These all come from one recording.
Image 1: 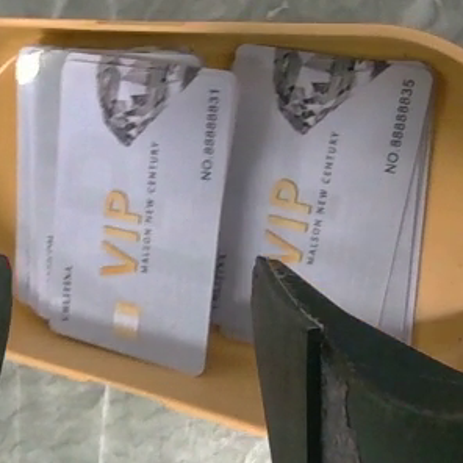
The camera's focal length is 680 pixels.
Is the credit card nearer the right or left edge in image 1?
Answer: left
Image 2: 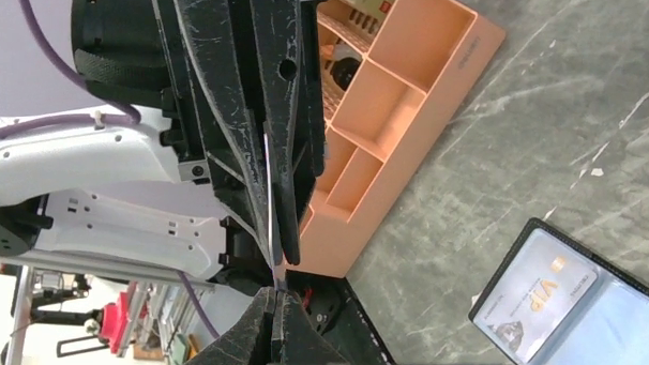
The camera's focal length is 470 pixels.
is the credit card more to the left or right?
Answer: right
